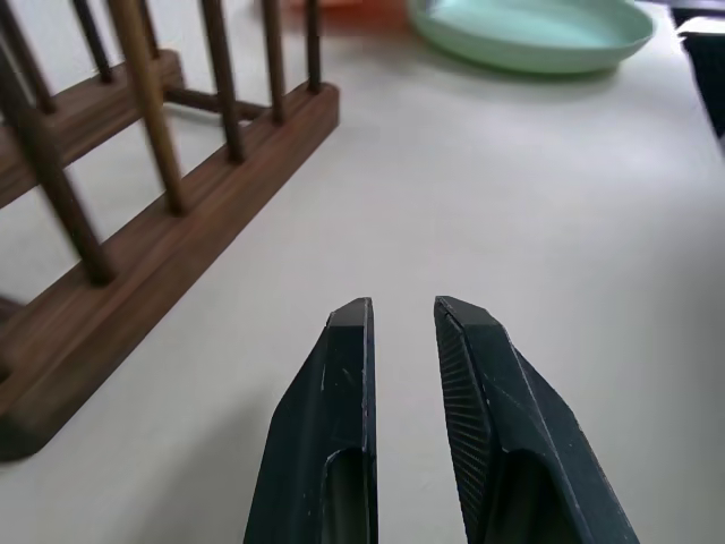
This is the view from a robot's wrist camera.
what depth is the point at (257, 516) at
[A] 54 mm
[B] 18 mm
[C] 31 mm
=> [A]
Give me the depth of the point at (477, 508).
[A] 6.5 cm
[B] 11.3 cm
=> [A]
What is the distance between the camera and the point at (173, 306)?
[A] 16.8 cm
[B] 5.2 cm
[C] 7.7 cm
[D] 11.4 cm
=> [A]
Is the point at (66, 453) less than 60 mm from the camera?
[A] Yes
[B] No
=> [B]
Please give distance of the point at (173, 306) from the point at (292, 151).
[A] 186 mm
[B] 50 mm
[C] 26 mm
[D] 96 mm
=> [D]
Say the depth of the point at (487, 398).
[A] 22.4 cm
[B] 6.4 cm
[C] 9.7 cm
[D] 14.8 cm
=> [B]
